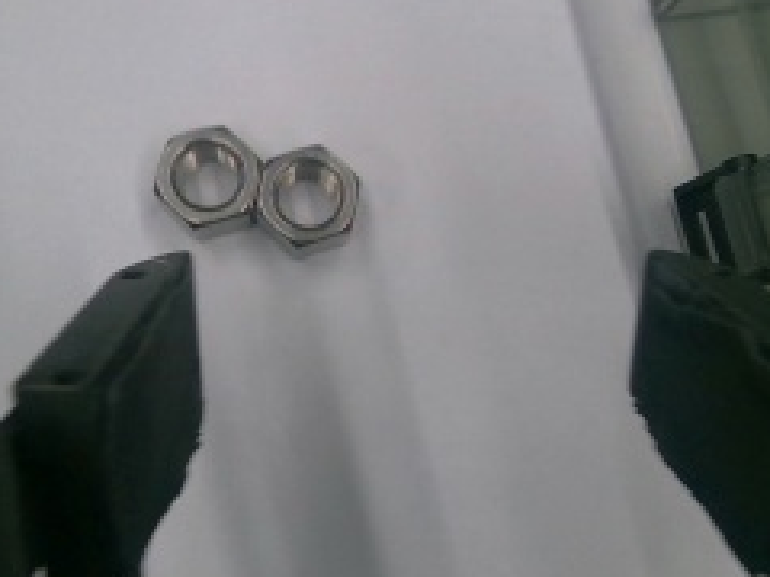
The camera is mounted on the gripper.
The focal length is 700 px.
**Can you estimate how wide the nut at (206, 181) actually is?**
24mm

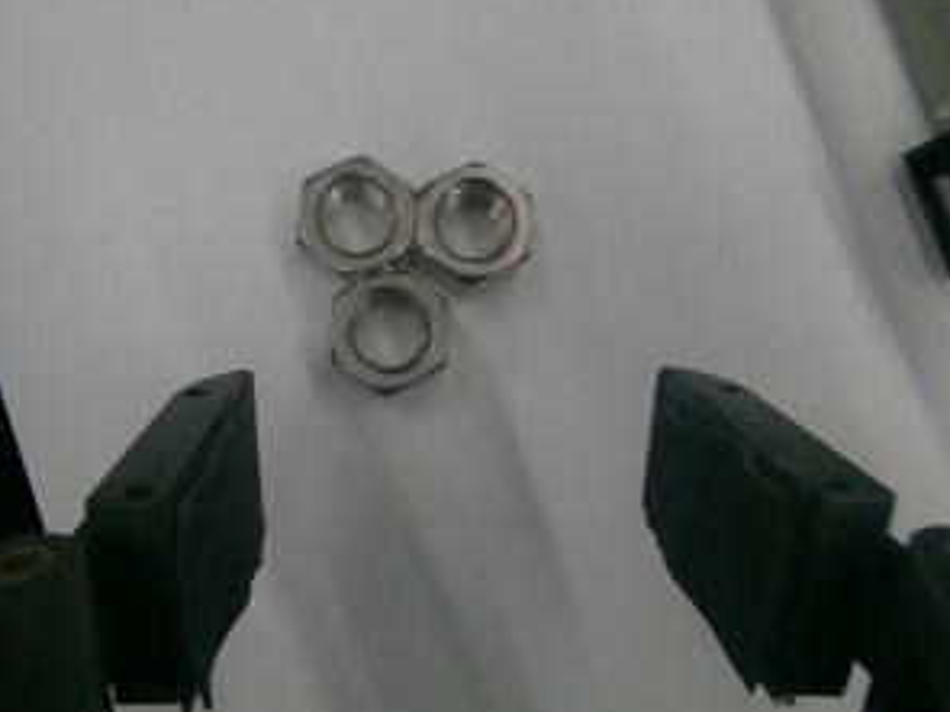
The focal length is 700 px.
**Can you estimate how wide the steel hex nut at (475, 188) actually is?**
22mm

